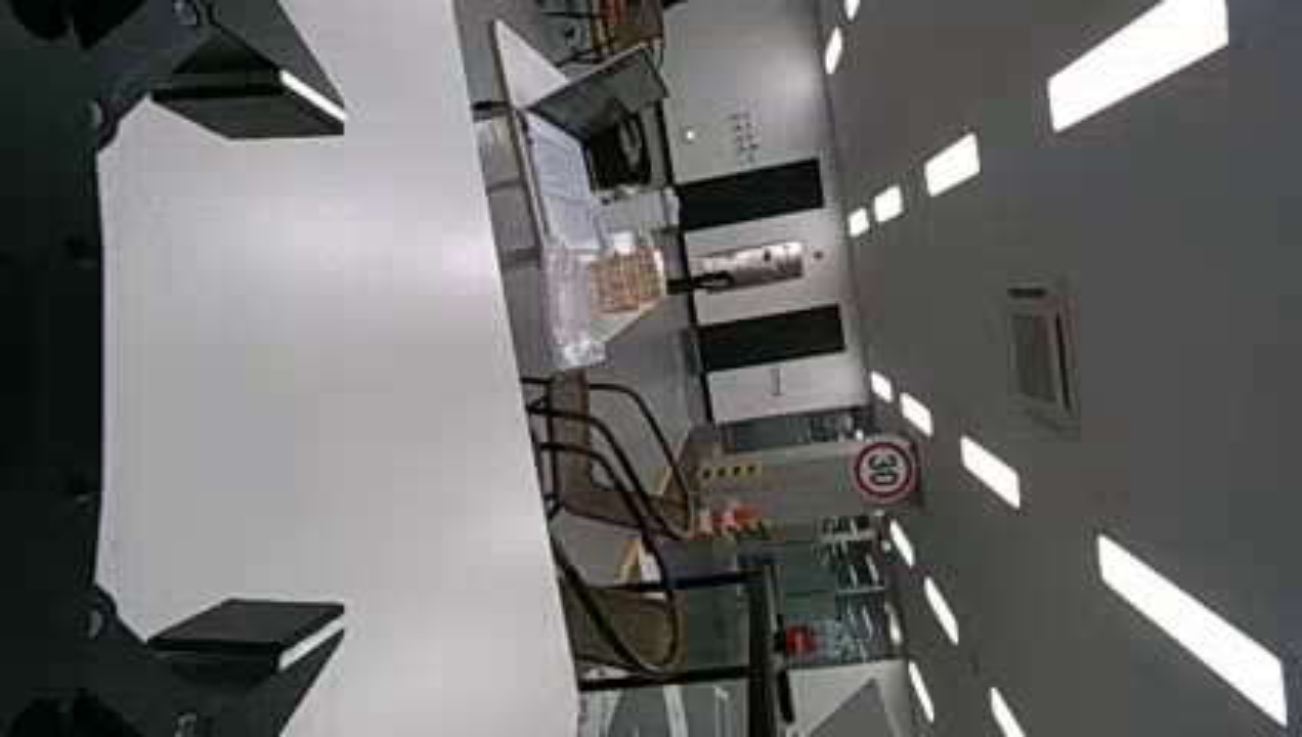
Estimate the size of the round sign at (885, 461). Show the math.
Actual size ≈ 47.3 cm
Edge pixels: (885, 437), (885, 502)
Size in pixels = 502 - 437 = 65 px
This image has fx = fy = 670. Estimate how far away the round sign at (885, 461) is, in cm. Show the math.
Distance = focal length × actual size / size in pixels = 670 × 47.3 / 65 = 487.6 cm
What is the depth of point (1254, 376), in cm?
233.2
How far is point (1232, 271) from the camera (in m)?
2.35
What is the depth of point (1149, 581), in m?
3.16
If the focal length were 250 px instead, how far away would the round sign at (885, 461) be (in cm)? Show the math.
Distance = focal length × actual size / size in pixels = 250 × 47.3 / 65 = 181.9 cm
